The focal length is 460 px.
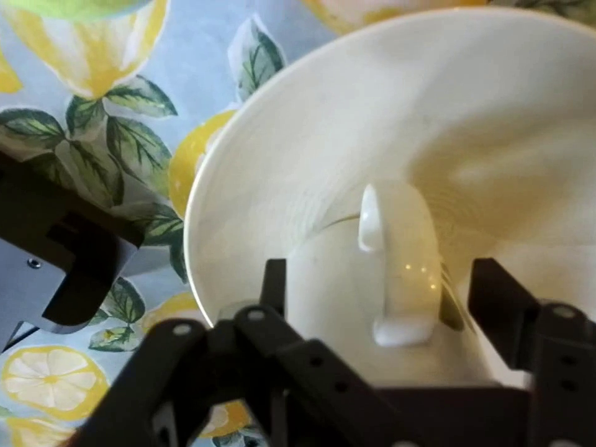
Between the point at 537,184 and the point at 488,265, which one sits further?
the point at 537,184

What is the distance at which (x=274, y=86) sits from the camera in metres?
0.164

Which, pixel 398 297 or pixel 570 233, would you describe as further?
pixel 570 233

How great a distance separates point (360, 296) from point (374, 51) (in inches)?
3.42

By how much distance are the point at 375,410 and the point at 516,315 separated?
0.072m

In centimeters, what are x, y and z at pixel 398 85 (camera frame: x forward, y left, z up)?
(17.2, -3.8, 5.2)

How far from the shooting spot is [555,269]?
0.224 m

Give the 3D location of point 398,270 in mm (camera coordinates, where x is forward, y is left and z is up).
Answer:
(145, -32, -15)

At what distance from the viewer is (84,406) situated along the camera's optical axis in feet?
1.112

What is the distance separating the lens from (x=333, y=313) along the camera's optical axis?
0.545 ft

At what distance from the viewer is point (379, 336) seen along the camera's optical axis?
0.486 ft

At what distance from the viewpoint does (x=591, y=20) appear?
0.173 meters

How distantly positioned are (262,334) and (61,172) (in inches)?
6.38

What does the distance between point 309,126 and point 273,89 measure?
0.084ft

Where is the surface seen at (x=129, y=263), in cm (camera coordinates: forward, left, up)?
(25.4, 9.4, -2.2)

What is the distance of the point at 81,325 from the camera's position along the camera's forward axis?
0.746 feet

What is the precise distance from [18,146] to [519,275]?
0.252 meters

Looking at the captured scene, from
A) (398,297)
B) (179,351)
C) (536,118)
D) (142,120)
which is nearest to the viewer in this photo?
(179,351)

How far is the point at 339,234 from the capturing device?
0.672ft

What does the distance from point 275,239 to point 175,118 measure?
74mm

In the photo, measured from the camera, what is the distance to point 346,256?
0.187m

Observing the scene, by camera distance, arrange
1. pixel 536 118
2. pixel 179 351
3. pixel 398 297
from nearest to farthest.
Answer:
pixel 179 351 < pixel 398 297 < pixel 536 118

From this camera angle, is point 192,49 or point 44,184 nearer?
point 192,49
